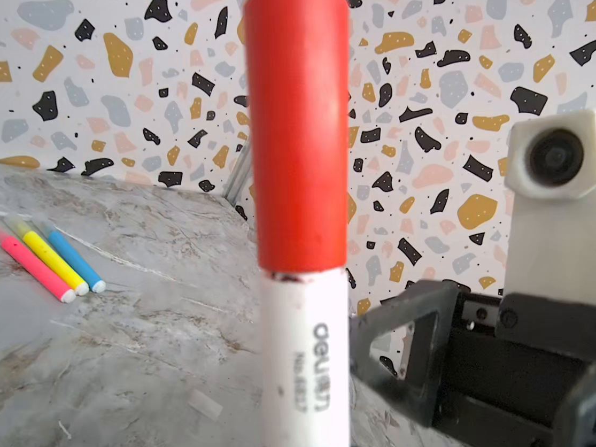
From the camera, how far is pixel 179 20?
0.65 meters

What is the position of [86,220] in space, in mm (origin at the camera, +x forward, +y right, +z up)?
(534, -300, 0)

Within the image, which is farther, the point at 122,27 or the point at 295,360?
the point at 122,27

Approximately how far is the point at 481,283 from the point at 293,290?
662 millimetres

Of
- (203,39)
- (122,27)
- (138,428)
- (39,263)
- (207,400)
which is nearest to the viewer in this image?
(138,428)

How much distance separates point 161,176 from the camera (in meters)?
0.78

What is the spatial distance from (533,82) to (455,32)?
165 mm

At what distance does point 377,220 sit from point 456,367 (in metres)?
0.58

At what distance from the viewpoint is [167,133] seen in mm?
741

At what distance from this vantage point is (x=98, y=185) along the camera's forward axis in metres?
0.63

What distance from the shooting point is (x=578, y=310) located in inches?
5.32

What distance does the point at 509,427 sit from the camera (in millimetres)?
141

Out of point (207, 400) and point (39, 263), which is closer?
point (207, 400)

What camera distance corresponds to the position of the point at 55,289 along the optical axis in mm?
392

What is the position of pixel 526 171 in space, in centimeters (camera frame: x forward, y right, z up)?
(16.1, 10.3, 2.1)

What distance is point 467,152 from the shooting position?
0.66 metres

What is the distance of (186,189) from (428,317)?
755 millimetres
